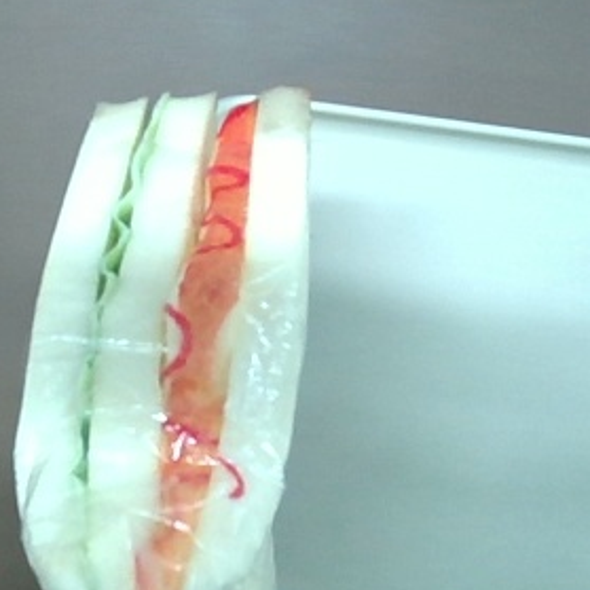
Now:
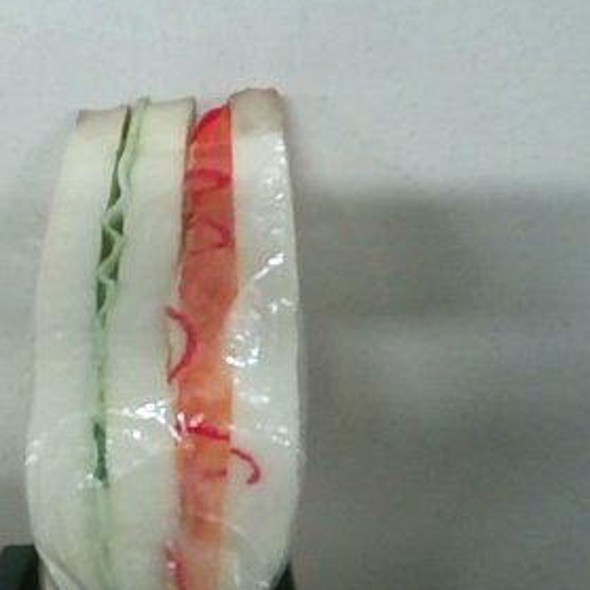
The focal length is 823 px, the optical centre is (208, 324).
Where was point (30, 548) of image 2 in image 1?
on the gripper
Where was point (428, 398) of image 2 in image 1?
out of view
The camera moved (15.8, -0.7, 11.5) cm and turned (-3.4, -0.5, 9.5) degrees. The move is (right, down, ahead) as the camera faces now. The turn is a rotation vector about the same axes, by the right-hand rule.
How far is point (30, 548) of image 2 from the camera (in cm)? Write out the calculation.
In image 1: it moves with the camera, so can't triangulate
Depth ~ 15.4 cm
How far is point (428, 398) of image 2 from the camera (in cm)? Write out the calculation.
In image 1: out of view, so can't triangulate
Depth ~ 20.4 cm
